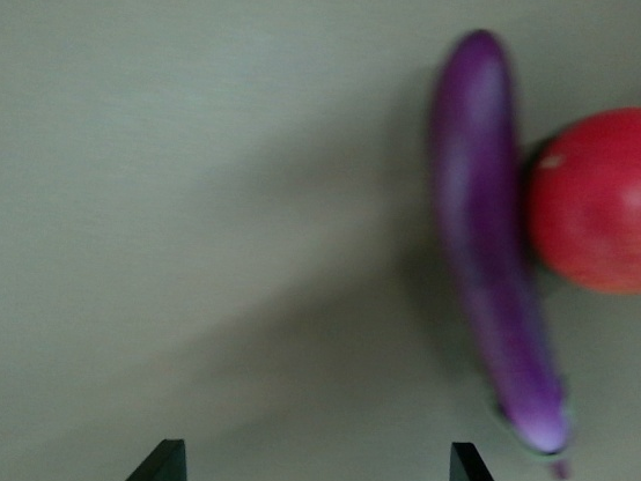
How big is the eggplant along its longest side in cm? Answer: Around 20.6 centimeters, longest side.
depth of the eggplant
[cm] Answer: It's 19.3 centimeters away.
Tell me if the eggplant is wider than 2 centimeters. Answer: yes
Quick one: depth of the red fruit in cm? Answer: Close to 17.7 centimeters.
